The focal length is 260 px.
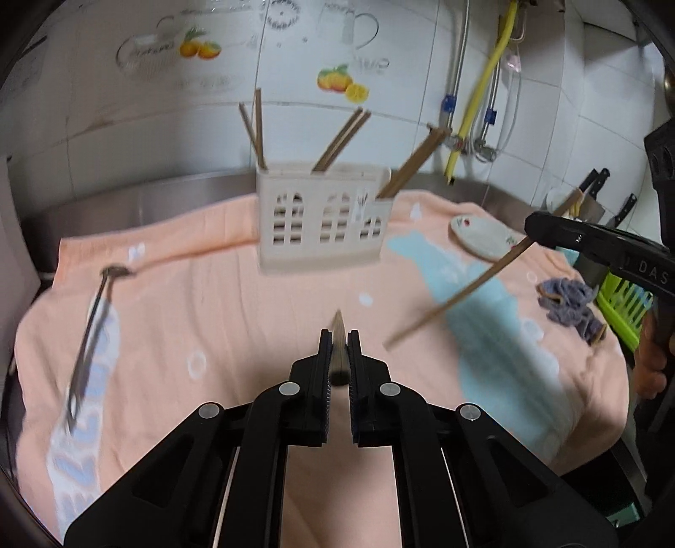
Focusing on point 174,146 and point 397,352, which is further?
point 174,146

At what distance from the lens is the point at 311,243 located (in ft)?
1.13

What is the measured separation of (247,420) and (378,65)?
512 millimetres

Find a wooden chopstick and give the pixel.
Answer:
(338, 352)

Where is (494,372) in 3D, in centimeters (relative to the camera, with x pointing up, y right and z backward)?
(-12.0, 18.5, -25.7)

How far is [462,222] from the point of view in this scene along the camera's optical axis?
56.8 cm

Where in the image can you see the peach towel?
(236, 312)

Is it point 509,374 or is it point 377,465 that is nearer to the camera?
point 377,465

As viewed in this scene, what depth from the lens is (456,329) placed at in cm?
31.1

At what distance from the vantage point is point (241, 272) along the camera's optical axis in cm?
33.9

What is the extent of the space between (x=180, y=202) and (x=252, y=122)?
0.17 m

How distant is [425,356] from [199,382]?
0.24m

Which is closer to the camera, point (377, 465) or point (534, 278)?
point (377, 465)

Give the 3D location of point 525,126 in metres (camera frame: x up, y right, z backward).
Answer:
(0.387, 0.492, -0.474)

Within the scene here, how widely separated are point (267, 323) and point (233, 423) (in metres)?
0.22

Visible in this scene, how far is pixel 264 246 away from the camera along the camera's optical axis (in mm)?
328

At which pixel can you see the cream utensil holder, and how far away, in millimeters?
(322,221), 329 millimeters

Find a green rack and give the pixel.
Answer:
[624, 303]

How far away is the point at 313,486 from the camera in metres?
0.15

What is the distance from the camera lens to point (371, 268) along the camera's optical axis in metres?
0.40

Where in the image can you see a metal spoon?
(88, 336)

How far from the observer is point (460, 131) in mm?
496
